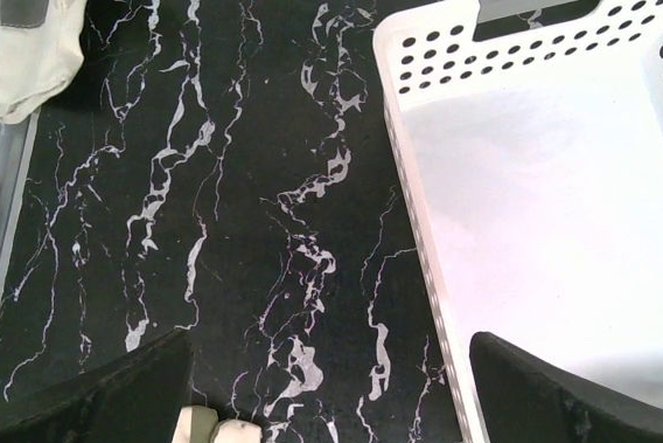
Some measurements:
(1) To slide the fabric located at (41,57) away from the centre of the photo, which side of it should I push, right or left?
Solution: right
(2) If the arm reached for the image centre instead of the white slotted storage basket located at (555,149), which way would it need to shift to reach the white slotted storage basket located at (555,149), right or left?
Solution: right
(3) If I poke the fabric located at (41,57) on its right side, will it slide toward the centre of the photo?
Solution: no
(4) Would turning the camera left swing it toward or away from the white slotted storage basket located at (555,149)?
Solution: away from
